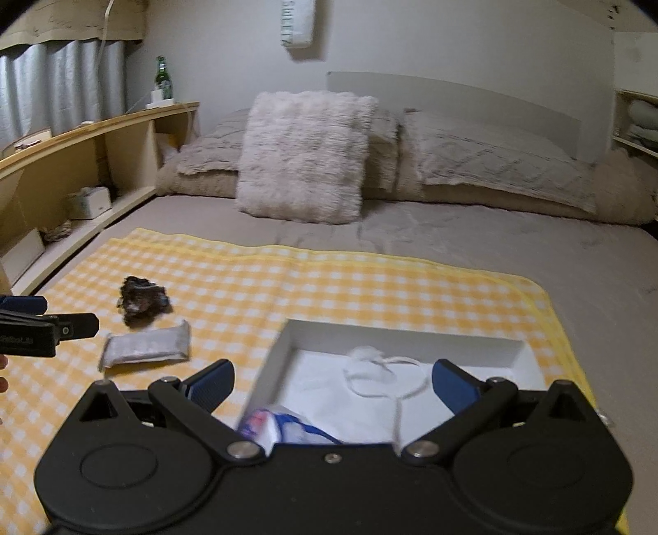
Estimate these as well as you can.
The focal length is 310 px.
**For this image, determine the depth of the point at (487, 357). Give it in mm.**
Roughly 357 mm

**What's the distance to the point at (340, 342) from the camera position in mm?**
Roughly 381 mm

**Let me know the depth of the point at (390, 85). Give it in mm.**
Roughly 985 mm

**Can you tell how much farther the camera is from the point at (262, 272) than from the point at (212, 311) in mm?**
Roughly 86 mm

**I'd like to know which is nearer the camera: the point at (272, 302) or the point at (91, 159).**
The point at (272, 302)

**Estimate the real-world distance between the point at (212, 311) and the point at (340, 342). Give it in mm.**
Roughly 228 mm

